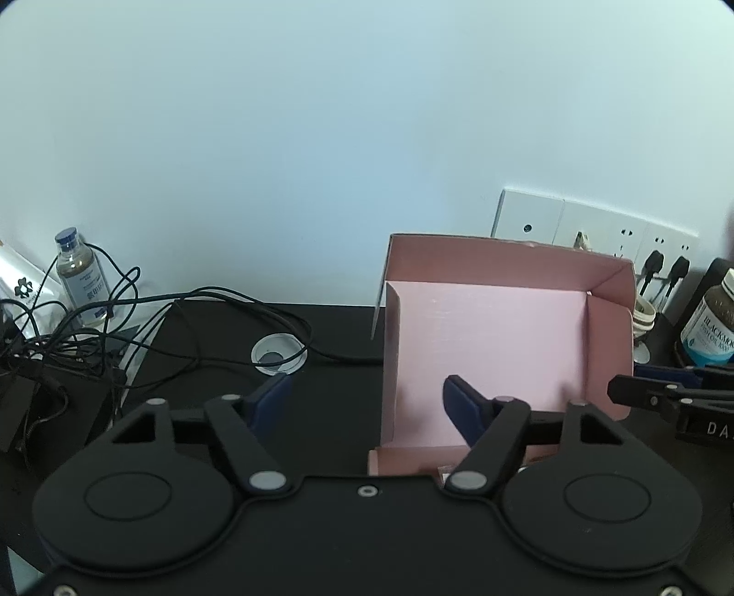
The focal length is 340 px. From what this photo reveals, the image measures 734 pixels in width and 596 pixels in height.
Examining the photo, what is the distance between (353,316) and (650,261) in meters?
0.458

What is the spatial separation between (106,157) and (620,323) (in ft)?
1.788

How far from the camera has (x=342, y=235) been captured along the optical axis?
385 millimetres

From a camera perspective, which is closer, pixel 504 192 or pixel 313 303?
pixel 504 192

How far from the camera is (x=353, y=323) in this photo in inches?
15.45

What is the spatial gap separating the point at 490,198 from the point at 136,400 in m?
0.439

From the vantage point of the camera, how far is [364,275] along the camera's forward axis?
1.361 feet

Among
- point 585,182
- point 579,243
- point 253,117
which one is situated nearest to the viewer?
point 253,117

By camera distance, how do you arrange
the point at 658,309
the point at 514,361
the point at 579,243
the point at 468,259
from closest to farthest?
the point at 468,259 < the point at 514,361 < the point at 579,243 < the point at 658,309

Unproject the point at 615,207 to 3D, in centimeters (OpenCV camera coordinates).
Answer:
(33.3, -12.4, 35.9)

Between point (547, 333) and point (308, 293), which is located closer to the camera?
point (547, 333)

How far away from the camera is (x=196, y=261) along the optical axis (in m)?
0.394

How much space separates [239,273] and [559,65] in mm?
452

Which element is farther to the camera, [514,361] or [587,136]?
[587,136]

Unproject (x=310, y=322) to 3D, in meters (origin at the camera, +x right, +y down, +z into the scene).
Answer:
(-0.065, 0.026, 0.390)

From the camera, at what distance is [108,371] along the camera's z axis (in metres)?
0.302

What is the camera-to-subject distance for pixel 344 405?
12.04 inches

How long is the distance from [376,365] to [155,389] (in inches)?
9.16

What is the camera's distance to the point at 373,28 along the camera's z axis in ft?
0.821

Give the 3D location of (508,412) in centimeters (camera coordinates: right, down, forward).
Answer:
(4.0, 3.2, 8.9)

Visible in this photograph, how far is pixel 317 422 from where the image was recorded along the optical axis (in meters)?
0.289

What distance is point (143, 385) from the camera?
288mm

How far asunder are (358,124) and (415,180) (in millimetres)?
86
